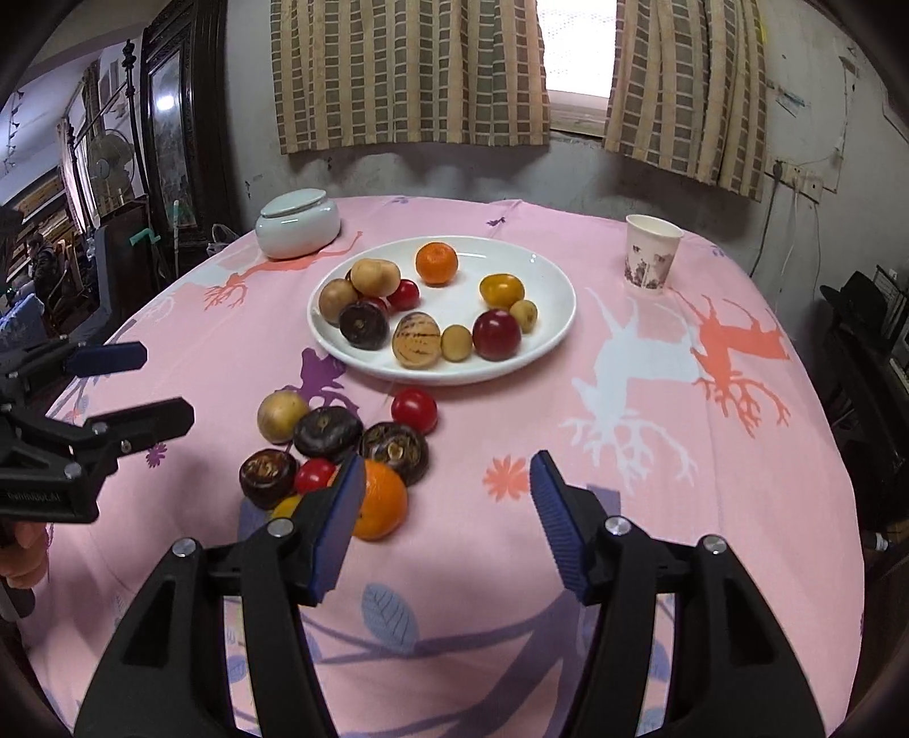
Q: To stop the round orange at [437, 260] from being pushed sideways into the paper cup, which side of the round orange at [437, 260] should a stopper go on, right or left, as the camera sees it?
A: Right.
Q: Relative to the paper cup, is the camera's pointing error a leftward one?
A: Yes.
